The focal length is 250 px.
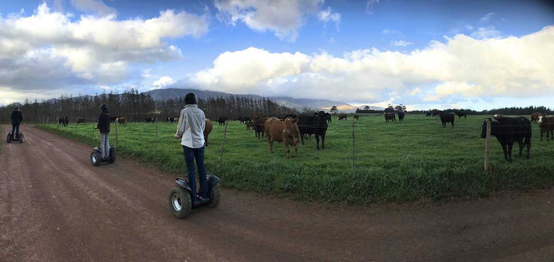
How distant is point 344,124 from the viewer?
28.7 metres

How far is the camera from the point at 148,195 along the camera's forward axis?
5.97 m

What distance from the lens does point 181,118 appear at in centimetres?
477

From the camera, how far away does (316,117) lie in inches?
575

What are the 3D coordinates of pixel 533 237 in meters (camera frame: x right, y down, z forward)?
(4.16, 1.72, 4.09)

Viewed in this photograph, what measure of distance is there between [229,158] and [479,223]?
728 centimetres

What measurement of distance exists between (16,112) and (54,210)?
14675 mm

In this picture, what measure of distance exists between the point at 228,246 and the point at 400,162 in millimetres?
6037

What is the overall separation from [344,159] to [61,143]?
16.6m

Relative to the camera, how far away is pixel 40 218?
15.0 feet

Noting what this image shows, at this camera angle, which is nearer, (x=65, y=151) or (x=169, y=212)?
(x=169, y=212)

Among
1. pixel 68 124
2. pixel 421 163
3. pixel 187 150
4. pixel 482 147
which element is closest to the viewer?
pixel 187 150

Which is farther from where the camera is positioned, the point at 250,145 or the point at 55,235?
the point at 250,145

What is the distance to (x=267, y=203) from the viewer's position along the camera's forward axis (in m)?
5.62

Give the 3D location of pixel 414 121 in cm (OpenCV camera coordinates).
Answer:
(1686, -119, 3094)

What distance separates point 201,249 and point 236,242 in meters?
0.51

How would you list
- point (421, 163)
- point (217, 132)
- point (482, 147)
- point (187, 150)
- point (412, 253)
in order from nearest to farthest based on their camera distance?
point (412, 253), point (187, 150), point (421, 163), point (482, 147), point (217, 132)

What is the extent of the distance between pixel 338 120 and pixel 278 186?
111ft

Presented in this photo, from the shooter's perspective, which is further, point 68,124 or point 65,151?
point 68,124

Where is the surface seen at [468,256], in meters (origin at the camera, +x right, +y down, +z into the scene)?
(2.75, 1.80, 3.62)

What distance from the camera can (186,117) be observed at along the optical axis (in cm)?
473

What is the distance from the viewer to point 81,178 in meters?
7.34

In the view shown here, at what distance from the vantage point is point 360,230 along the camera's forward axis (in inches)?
174
